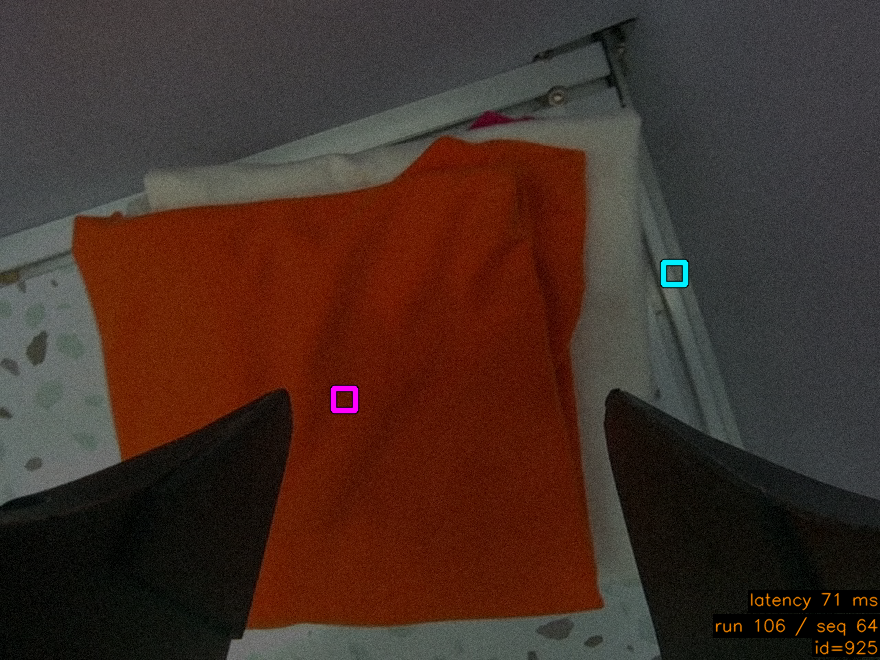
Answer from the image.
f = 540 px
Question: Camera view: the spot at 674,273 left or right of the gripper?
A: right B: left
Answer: A

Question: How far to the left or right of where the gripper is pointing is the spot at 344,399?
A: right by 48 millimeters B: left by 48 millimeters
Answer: B

